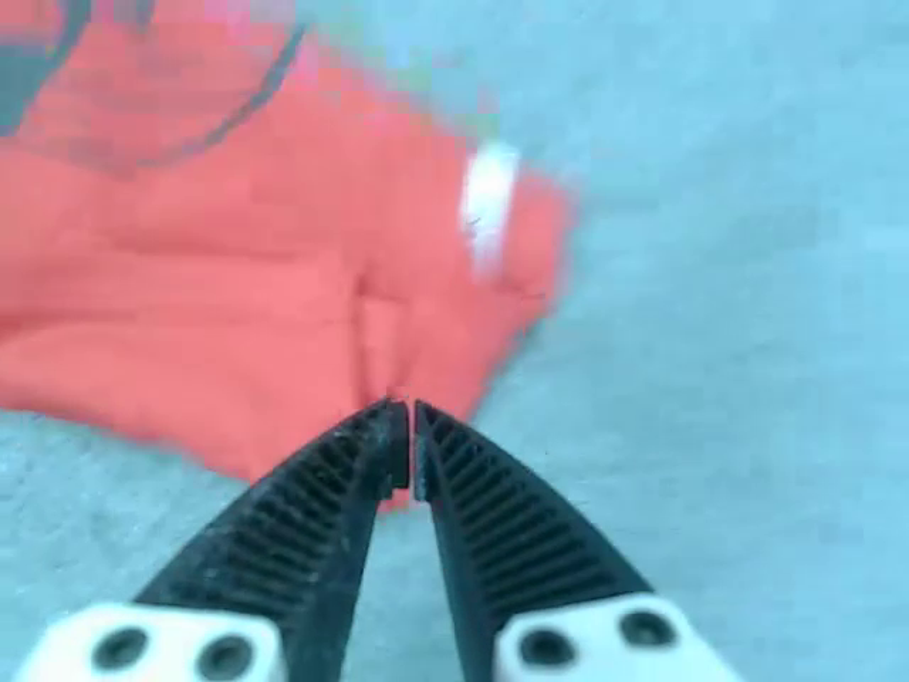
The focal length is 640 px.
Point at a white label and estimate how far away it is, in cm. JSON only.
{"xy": [490, 206], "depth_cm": 23.1}
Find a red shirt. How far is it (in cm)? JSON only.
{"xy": [271, 299], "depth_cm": 21.6}
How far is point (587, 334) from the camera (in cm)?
24.8
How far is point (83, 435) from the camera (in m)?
0.206
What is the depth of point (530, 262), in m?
0.238
